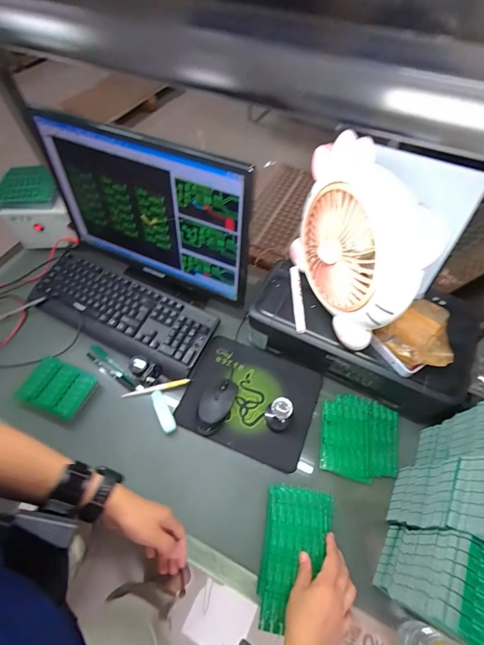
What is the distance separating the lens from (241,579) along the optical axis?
0.494 meters

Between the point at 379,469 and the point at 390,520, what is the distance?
3.08 inches

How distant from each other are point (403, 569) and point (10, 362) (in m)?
0.803

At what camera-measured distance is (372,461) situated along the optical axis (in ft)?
1.877

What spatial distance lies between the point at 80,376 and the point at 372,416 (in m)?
0.582

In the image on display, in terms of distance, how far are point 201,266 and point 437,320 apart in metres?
0.434

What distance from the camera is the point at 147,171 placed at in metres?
0.540

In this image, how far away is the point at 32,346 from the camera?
27.99 inches

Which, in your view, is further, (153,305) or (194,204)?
(153,305)

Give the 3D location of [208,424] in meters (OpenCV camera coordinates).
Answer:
(-0.063, 0.192, 0.595)

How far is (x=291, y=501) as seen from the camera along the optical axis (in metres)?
0.532

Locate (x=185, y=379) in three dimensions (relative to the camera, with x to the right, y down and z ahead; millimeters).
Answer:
(-113, 115, 640)

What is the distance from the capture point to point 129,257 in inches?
29.02

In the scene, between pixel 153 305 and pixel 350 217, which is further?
pixel 153 305

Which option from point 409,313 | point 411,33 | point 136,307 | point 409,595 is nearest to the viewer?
point 411,33

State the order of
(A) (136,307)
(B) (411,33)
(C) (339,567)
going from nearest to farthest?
(B) (411,33)
(C) (339,567)
(A) (136,307)

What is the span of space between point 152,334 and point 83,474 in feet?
1.083

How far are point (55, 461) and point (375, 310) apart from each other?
18.24 inches

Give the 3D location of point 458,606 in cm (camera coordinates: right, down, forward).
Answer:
(21.1, 27.7, 30.9)

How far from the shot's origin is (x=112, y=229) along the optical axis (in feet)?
2.282

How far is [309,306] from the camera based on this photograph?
2.008ft

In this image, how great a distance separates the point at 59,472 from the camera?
0.387 meters

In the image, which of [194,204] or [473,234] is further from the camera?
[473,234]
